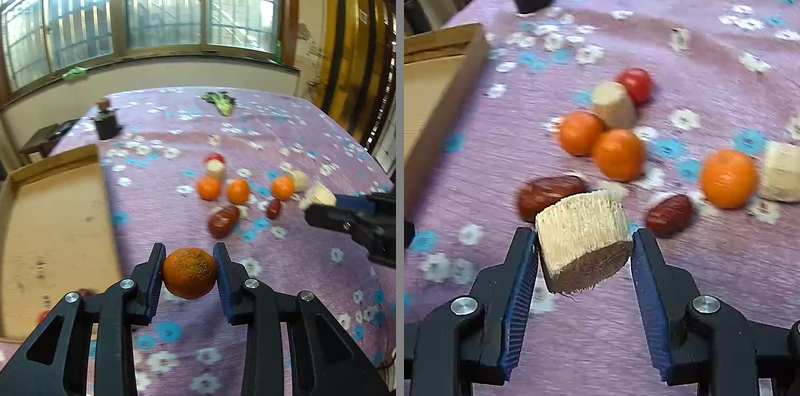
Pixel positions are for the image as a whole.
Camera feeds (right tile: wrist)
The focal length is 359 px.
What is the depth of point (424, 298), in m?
0.217
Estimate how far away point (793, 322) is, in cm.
14.8
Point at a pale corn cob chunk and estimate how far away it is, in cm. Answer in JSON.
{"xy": [581, 240], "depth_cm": 10.7}
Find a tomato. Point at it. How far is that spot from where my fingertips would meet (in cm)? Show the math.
Where the fingertips would meet: at (584, 245), depth ~ 12.9 cm
Tomato: at (636, 85), depth ~ 27.4 cm
Forward = object depth - fingertip depth = 27.4 - 12.9 = 14.5 cm
Right of the fingertips ~ 4.1 cm
Down from the fingertips ~ -8.4 cm
Straight-line distance = sqrt(forward**2 + right**2 + down**2) = sqrt(14.5**2 + 4.1**2 + (-8.4)**2) = 17.3 cm
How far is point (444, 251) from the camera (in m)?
0.240
